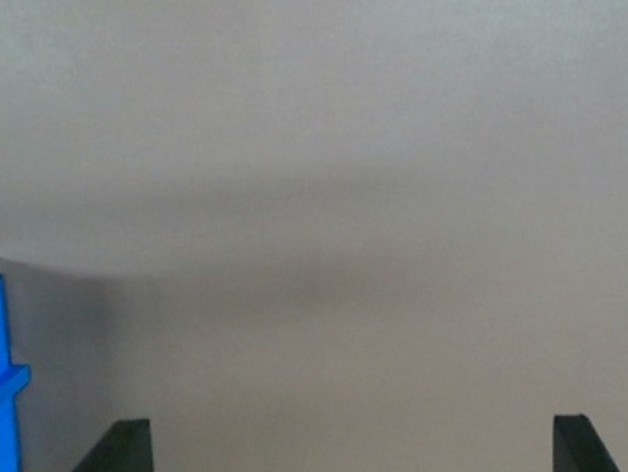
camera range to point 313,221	26 in
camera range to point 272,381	28 in
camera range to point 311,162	26 in
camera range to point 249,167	26 in
